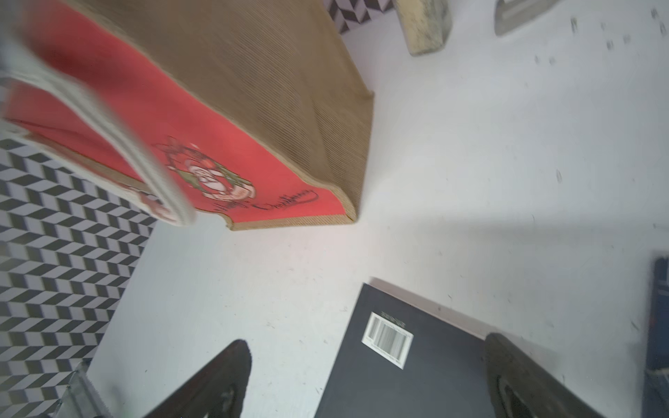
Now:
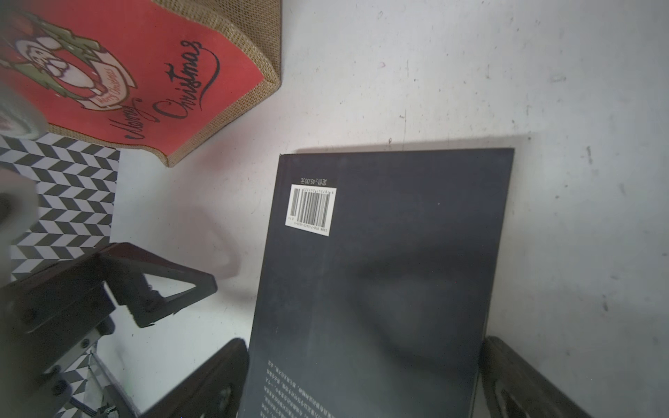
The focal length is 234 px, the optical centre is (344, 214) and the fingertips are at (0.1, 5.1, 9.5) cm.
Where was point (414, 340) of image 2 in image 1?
out of view
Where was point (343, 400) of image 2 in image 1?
out of view
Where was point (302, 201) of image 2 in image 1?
[380, 330]
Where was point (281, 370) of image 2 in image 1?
out of view
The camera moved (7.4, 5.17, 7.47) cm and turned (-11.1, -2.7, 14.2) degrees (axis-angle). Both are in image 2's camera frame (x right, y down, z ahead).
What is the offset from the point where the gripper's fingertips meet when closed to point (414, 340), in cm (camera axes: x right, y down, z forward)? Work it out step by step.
Same point in image 1: out of view, so can't triangulate
Estimated depth: about 9.7 cm
Right of the camera: about 2.9 cm
Down from the camera: about 4.8 cm
Offset = (right, down, depth) - fingertips = (2.9, 4.8, 9.7) - (0.1, 5.1, 9.5) = (2.8, -0.3, 0.2) cm
Is that point where the fingertips would close? maybe
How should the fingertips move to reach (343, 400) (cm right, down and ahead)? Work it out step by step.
Same point in image 1: out of view, so can't triangulate
Estimated depth: about 11.1 cm
Right of the camera: about -0.1 cm
Down from the camera: about 8.2 cm
Offset = (right, down, depth) - fingertips = (-0.1, 8.2, 11.1) - (0.1, 5.1, 9.5) = (-0.2, 3.1, 1.6) cm
Is that point where the fingertips would close? no
